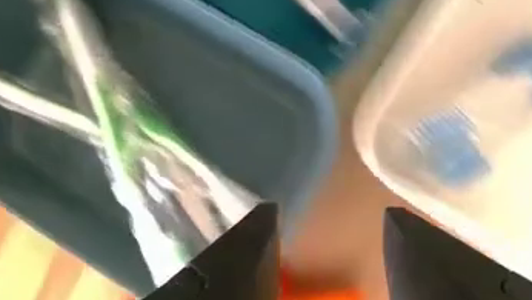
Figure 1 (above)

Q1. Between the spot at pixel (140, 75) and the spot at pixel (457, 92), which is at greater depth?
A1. spot at pixel (140, 75)

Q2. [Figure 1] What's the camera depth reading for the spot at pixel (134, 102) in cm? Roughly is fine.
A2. 26

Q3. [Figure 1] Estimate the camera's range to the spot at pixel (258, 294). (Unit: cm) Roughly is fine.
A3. 8

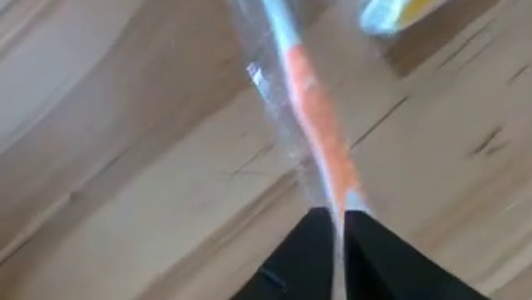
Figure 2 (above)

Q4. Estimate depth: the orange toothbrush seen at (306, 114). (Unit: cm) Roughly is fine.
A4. 17

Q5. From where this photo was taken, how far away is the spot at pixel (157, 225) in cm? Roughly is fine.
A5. 18

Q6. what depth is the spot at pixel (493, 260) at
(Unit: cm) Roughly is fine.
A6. 19

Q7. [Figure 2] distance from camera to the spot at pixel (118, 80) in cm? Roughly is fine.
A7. 16

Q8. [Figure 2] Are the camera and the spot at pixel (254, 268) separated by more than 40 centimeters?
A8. No

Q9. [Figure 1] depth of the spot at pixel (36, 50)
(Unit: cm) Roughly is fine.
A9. 28

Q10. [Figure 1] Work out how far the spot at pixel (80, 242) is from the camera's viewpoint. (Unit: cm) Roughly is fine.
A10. 26

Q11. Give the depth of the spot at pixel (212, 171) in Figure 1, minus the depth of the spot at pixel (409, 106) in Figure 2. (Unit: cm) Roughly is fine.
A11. 8

